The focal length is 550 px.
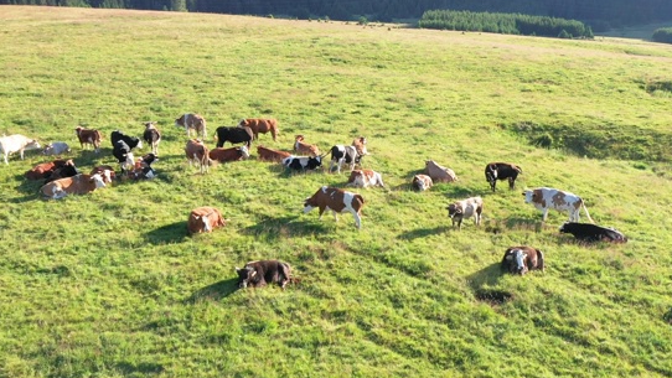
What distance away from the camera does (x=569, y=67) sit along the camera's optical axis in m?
43.4

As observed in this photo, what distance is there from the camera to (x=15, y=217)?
17.1 metres

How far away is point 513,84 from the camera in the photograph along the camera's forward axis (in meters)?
38.5

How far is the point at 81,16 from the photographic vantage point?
62525mm

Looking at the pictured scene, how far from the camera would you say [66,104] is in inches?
1171

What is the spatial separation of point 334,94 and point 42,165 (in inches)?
703

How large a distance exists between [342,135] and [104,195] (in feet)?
37.0

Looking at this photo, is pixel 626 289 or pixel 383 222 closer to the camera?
pixel 626 289

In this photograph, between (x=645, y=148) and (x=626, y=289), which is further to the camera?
(x=645, y=148)

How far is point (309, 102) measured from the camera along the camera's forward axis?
1249 inches

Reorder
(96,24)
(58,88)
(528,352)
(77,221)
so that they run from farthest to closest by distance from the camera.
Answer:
(96,24), (58,88), (77,221), (528,352)

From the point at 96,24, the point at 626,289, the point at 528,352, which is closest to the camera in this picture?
the point at 528,352

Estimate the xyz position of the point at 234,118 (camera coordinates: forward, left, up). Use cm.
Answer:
(2794, 507, 356)

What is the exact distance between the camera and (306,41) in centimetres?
5082

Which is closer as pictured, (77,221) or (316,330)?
(316,330)

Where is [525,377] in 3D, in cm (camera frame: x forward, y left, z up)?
(1103, -380, -378)

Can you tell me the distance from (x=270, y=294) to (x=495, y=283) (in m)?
5.65

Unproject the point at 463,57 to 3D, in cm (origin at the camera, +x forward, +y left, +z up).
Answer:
(4628, -1078, 1114)

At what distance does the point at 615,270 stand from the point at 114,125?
2180 cm

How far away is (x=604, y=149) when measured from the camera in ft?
88.3

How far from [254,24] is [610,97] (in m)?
38.2

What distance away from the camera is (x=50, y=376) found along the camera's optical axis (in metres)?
11.0

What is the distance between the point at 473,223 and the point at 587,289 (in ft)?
14.2
